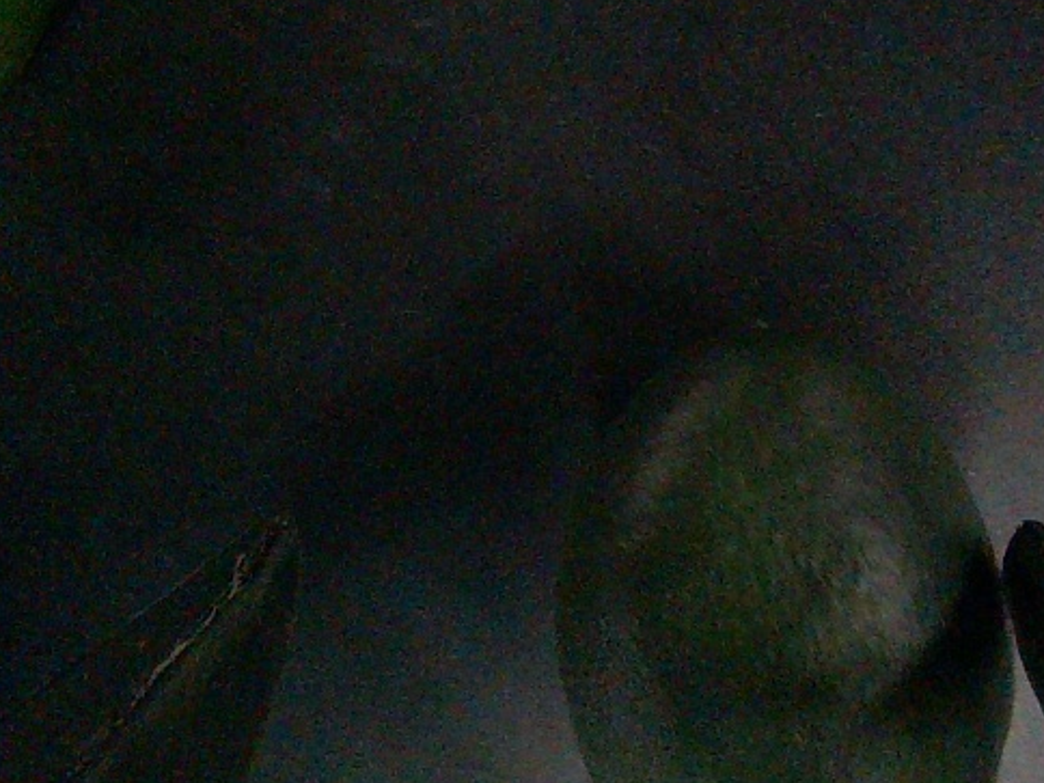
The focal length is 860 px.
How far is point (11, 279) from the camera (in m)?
0.18
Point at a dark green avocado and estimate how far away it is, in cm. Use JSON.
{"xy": [786, 607], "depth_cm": 8.6}
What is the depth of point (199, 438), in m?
0.18
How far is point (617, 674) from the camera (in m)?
0.09
